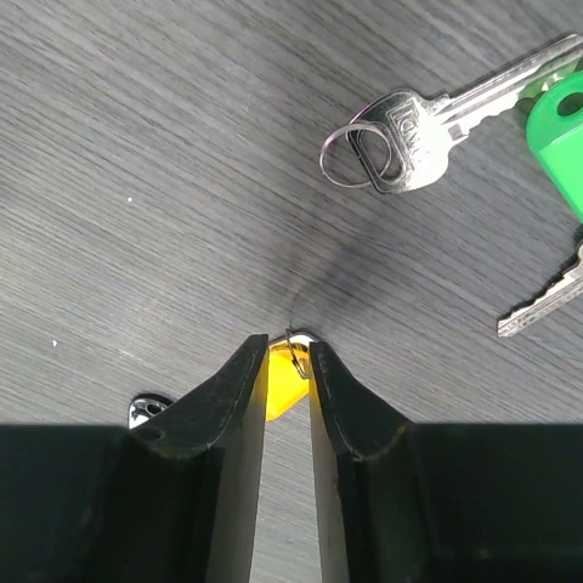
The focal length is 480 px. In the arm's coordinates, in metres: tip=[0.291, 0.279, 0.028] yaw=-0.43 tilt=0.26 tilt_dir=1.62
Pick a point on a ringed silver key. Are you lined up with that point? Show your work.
Ringed silver key: at (423, 128)
Where the gripper would land: (291, 321)
Gap right in the image ≈ 0.032 m
Gap up in the image ≈ 0.067 m
Image right, in the arm's axes = (cos(yaw), sin(yaw)) = (cos(-0.43), sin(-0.43)) = (0.909, -0.417)
Image up, in the arm's axes = (-sin(yaw), cos(yaw)) = (0.417, 0.909)
Move = gap right * image right + gap up * image up = 0.032 * (0.909, -0.417) + 0.067 * (0.417, 0.909) = (0.057, 0.048) m
Target = tip + move = (0.291, 0.279) + (0.057, 0.048) = (0.348, 0.327) m
Distance to move = sqrt(0.057^2 + 0.048^2) = 0.075 m
Lined up (within 0.02 m)? 0.075 >= 0.02, so no
